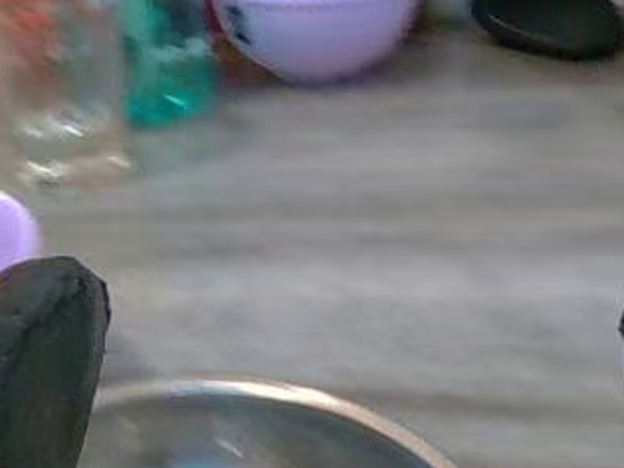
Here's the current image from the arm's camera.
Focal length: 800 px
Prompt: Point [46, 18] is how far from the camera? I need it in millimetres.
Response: 382 mm

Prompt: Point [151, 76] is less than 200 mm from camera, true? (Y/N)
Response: N

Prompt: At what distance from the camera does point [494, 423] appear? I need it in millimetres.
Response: 238 mm

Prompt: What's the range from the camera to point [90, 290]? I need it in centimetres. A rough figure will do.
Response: 10 cm

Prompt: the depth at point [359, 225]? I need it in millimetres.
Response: 357 mm

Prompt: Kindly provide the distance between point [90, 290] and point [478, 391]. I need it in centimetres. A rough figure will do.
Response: 18 cm

